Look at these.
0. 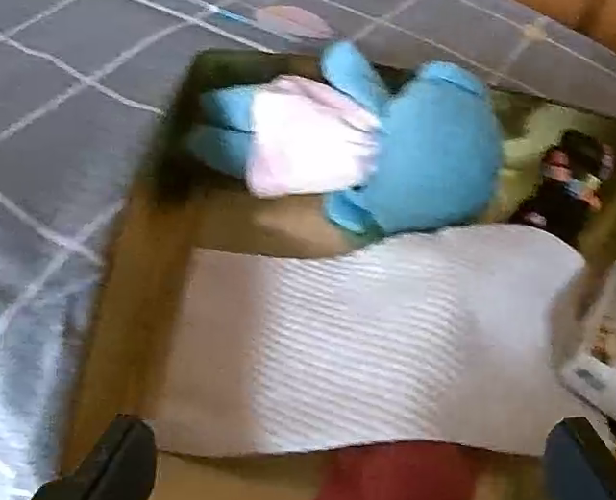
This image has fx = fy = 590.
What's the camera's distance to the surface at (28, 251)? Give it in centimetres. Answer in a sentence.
By my estimate, the surface at (28, 251) is 25 cm from the camera.
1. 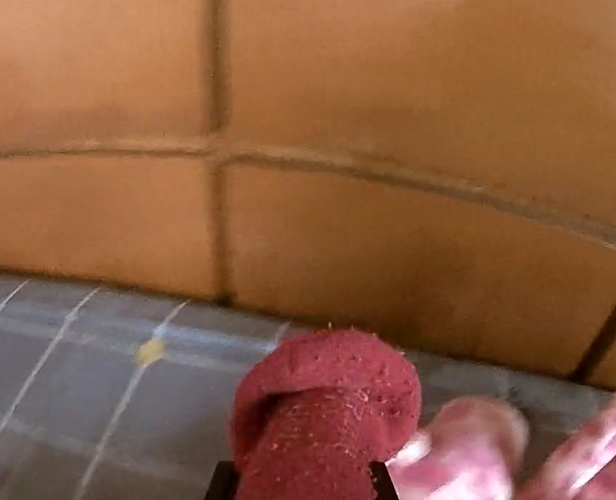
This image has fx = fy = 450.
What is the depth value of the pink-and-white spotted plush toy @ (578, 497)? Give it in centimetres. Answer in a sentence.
Measured from the camera, the pink-and-white spotted plush toy @ (578, 497) is 18 cm away.
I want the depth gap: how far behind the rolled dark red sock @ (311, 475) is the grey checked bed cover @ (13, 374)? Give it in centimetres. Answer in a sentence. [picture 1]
From the viewpoint, the grey checked bed cover @ (13, 374) is farther than the rolled dark red sock @ (311, 475) by approximately 25 cm.
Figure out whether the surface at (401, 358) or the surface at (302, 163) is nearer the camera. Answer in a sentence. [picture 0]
In the comparison between the surface at (302, 163) and the surface at (401, 358), the closer to the camera is the surface at (401, 358).
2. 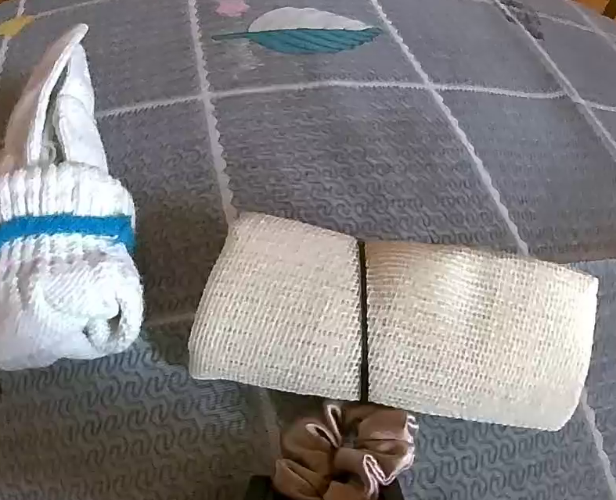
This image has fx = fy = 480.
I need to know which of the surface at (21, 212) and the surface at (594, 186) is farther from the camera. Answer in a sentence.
For the surface at (21, 212) versus the surface at (594, 186), the deeper object is the surface at (594, 186).
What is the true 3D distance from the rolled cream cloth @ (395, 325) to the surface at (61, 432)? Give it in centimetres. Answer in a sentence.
The distance separating the rolled cream cloth @ (395, 325) and the surface at (61, 432) is roughly 10 cm.
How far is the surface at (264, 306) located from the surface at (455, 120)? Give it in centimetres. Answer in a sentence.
The surface at (264, 306) and the surface at (455, 120) sit about 15 cm from each other.
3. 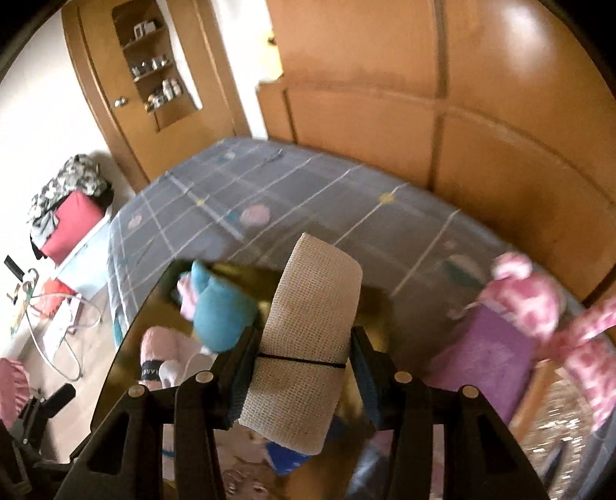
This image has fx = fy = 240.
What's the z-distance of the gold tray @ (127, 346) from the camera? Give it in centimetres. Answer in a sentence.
Seen from the camera, the gold tray @ (127, 346) lies at a depth of 22 cm.
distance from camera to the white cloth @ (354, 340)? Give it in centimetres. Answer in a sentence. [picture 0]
The white cloth @ (354, 340) lies at roughly 21 cm from the camera.
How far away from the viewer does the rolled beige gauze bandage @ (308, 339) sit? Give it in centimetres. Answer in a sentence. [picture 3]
The camera sees the rolled beige gauze bandage @ (308, 339) at a depth of 11 cm.
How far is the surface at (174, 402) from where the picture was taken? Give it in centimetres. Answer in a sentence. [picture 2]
The surface at (174, 402) lies at roughly 13 cm from the camera.
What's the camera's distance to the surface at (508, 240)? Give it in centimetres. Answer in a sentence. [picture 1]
The range from the camera to the surface at (508, 240) is 34 cm.
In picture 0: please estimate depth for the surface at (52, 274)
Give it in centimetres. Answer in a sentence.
Looking through the camera, the surface at (52, 274) is about 24 cm away.
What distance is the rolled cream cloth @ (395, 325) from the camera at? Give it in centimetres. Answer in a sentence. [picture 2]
The range from the camera to the rolled cream cloth @ (395, 325) is 11 cm.
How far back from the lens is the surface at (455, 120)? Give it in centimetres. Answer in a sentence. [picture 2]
The camera sees the surface at (455, 120) at a depth of 21 cm.
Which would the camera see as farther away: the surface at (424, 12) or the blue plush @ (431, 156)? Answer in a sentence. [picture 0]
Of the surface at (424, 12) and the blue plush @ (431, 156), the one with the larger depth is the surface at (424, 12).
